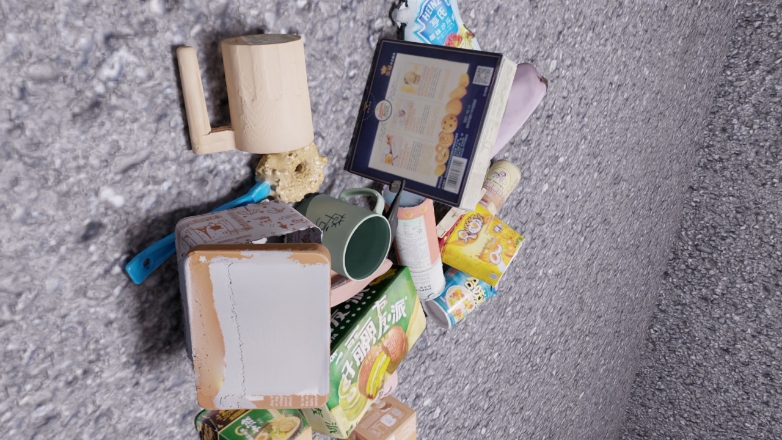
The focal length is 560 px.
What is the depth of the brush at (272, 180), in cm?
60.8
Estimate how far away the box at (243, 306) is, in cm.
56.0
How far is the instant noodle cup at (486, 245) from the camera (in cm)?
92.3
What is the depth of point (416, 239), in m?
0.80
